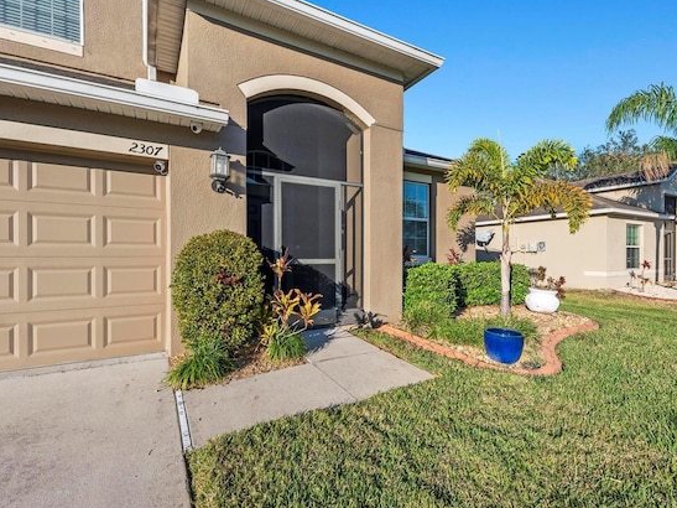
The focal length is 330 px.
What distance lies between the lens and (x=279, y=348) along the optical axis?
4.48m

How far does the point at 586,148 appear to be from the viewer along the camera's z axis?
45.1 metres

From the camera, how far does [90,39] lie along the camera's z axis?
18.1ft

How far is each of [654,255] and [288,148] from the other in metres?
17.4

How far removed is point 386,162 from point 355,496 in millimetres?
5476

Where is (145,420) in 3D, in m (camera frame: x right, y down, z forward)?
(-1.87, 1.61, 3.14)

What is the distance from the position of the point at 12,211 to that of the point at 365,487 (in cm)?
506

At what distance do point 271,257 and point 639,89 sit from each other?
13.7 meters

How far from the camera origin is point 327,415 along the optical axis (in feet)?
10.8

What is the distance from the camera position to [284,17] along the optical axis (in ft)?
16.9

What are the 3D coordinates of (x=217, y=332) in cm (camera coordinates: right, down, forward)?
(-154, 99, 411)

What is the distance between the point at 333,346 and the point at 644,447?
3579 millimetres

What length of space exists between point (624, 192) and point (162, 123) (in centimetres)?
1952

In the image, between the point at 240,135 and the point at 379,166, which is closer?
the point at 240,135

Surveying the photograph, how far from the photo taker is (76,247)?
14.1 ft

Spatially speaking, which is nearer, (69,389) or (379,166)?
(69,389)

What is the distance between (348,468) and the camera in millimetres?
2557

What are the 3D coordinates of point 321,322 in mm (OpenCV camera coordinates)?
(-326, 1238, 5939)

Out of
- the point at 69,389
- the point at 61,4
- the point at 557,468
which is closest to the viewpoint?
the point at 557,468

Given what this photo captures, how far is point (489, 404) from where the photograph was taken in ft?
11.9

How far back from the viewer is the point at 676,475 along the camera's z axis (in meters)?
2.63

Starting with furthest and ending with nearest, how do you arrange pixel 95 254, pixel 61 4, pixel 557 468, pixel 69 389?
pixel 61 4 → pixel 95 254 → pixel 69 389 → pixel 557 468

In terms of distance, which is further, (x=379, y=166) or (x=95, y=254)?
(x=379, y=166)
